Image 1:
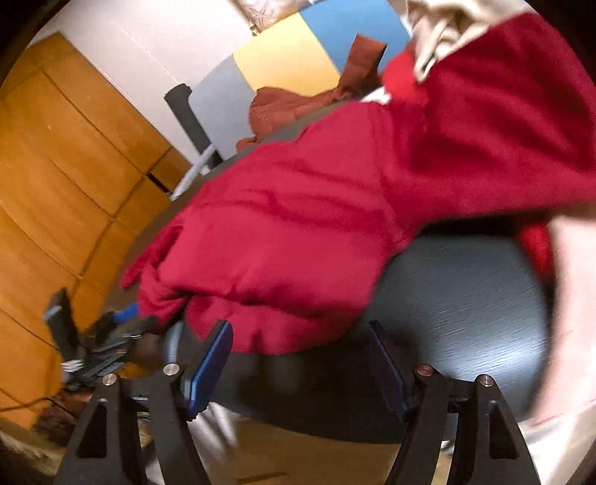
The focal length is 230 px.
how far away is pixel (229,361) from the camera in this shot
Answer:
About 7.7 inches.
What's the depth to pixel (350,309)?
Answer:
About 5.9 inches.
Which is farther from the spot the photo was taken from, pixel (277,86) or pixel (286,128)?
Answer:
Pixel (277,86).
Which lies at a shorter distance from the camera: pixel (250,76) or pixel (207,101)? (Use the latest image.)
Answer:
Pixel (250,76).
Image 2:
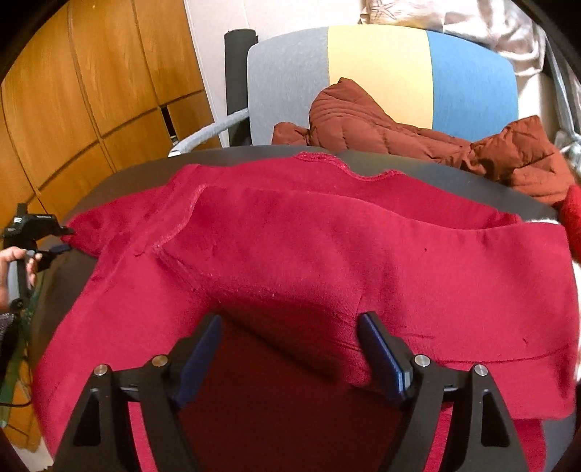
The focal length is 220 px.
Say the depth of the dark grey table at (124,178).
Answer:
About 19.3 inches.
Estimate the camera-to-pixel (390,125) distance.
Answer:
About 19.6 inches.
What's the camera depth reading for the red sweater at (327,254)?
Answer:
About 5.4 inches.
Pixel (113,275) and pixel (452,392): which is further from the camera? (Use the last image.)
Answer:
Pixel (113,275).
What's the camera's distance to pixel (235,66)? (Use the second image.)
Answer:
About 31.3 inches.
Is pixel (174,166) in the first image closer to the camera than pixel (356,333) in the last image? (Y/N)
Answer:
N.
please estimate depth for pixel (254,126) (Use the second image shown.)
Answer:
About 34.5 inches.
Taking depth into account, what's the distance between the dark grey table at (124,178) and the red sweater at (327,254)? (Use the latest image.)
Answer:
About 25.7 inches.
